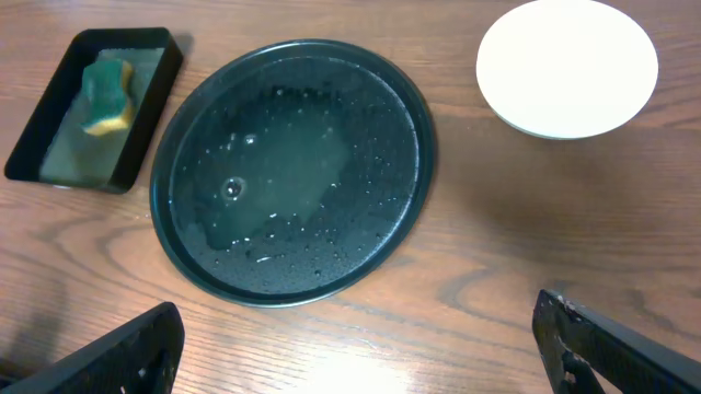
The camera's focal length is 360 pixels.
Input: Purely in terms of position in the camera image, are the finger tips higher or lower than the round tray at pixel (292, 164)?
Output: The finger tips are lower in the camera image.
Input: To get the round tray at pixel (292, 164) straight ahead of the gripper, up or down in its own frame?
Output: It's down in the gripper's frame.
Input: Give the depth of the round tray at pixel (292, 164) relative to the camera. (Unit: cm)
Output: About 44.8 centimetres.
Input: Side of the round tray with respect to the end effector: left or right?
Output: Left for the round tray.
